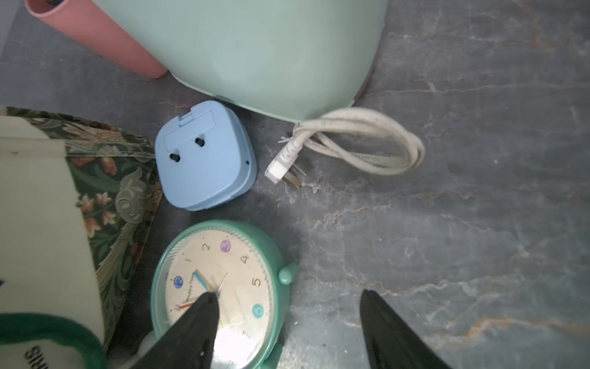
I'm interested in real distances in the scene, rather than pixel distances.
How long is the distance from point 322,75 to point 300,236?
0.13 metres

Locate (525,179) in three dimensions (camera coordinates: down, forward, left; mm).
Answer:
(-3, 164, -189)

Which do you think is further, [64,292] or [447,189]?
[447,189]

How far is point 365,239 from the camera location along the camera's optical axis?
18.6cm

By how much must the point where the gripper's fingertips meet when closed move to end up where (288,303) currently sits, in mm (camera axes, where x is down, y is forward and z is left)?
(51, 93, 1)

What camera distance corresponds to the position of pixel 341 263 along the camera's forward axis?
18.9 cm

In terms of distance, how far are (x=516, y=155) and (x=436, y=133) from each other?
6.0cm

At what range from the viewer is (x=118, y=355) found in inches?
9.16

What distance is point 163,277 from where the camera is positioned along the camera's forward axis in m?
0.18

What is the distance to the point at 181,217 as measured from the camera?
23.7 cm

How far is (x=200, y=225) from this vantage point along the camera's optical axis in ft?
0.60

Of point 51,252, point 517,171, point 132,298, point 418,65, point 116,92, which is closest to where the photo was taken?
point 51,252

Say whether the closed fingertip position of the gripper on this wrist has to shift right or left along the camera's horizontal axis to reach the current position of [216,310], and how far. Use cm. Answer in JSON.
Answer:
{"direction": "left", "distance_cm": 3.4}

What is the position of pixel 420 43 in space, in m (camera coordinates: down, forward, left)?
(-0.125, 0.198, -0.127)

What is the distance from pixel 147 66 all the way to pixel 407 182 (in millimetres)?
311

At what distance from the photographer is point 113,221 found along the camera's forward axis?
7.19 inches

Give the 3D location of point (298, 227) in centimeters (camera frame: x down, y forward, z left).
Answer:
(4.0, 20.2, -0.9)

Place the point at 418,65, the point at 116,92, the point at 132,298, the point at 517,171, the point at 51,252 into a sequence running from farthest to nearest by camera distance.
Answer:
the point at 116,92
the point at 132,298
the point at 418,65
the point at 517,171
the point at 51,252

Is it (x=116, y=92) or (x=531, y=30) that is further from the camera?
(x=116, y=92)

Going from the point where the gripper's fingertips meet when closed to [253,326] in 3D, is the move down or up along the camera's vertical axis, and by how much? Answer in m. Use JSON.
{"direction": "down", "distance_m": 0.049}

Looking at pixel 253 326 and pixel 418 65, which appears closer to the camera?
pixel 253 326

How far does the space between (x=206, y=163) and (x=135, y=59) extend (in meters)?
0.15

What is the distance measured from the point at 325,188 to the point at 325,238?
0.04 metres

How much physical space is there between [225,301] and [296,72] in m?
0.17

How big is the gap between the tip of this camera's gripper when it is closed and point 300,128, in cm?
10.1

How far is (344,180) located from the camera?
0.20 meters

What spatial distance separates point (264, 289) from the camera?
0.16 metres
